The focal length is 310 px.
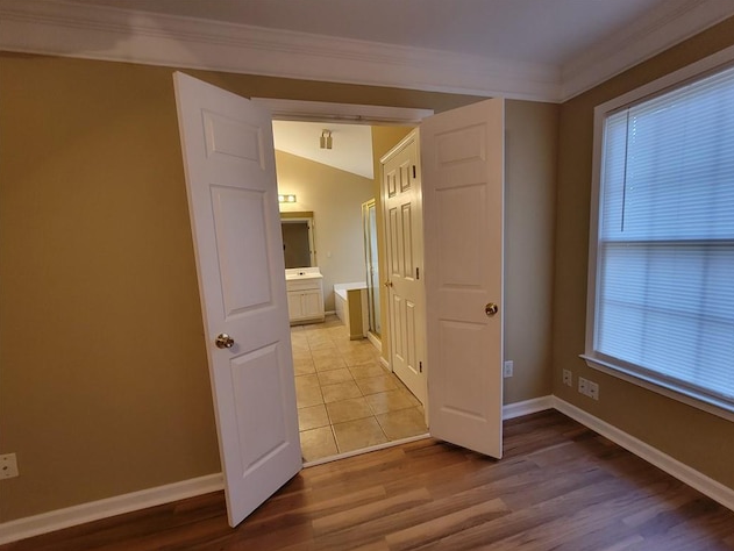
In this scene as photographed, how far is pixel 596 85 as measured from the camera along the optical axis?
1.96 meters

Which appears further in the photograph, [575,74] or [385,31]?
[575,74]

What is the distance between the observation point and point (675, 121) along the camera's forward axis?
5.24 ft

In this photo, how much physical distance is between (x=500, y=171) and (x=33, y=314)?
2390 millimetres

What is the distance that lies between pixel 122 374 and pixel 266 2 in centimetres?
193

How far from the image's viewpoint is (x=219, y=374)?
1.44m

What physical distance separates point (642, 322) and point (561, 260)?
63 centimetres

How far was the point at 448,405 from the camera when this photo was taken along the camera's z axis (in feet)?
6.65

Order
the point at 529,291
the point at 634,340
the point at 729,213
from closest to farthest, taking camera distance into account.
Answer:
the point at 729,213 < the point at 634,340 < the point at 529,291

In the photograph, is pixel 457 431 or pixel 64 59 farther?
pixel 457 431

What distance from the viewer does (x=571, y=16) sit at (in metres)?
1.60

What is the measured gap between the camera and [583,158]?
2064mm

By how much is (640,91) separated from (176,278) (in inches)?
106

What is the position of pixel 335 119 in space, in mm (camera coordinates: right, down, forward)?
(-185, -925, 1862)

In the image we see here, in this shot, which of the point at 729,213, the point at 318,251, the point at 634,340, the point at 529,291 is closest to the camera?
the point at 729,213

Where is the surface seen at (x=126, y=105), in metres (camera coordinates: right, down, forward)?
(-1.16, -0.82, 1.53)

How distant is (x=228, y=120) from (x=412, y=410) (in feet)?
7.60

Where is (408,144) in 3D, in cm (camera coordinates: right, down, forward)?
(31, -96, 231)

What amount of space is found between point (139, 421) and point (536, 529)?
204cm

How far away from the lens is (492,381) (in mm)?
1832

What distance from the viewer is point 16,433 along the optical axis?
1.51m

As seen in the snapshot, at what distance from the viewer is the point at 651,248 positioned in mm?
1735

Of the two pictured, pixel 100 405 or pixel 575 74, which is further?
pixel 575 74
